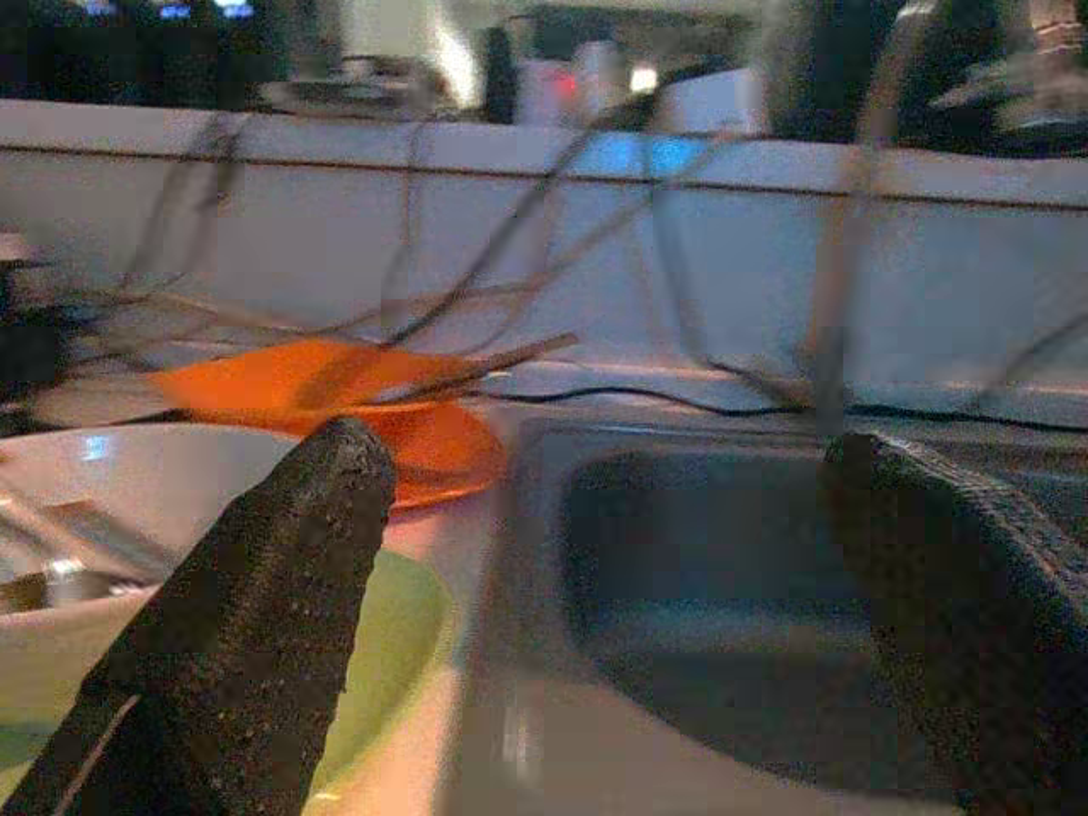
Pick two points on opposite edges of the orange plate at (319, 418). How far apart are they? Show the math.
Actual size ≈ 20.8 cm
Endpoints: (171, 398), (498, 442)
Size in pixels = √((498 − 171)² + (442 − 398)²) = 330 px
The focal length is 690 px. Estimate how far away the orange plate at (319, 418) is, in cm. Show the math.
Distance = focal length × actual size ÷ size in pixels = 690 × 20.8 ÷ 330 = 43.5 cm
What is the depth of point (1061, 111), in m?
0.329
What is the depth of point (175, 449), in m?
0.295
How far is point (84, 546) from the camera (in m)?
0.241
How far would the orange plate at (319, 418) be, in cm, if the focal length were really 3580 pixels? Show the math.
Distance = focal length × actual size ÷ size in pixels = 3580 × 20.8 ÷ 330 = 225.6 cm
